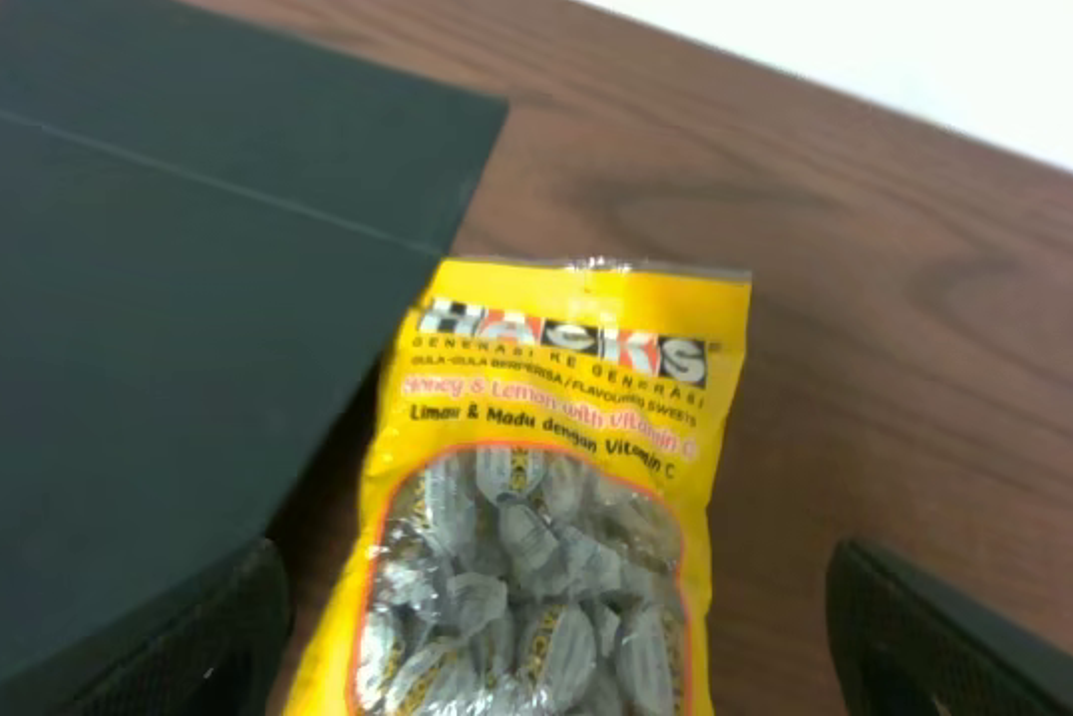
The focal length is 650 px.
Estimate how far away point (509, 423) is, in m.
0.17
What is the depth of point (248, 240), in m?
0.22
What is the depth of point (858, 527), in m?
0.21
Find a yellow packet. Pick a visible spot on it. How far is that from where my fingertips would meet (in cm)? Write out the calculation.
Where the fingertips would meet: pixel (544, 591), depth ≈ 9.5 cm
Yellow packet: pixel (523, 595), depth ≈ 15.6 cm
Forward = object depth − fingertip depth = 15.6 − 9.5 = 6.1 cm
Right of the fingertips ≈ -0.5 cm
Down from the fingertips ≈ 2.4 cm
Total distance = √(forward² + right² + down²) = √(6.1² + (-0.5)² + 2.4²) = 6.6 cm
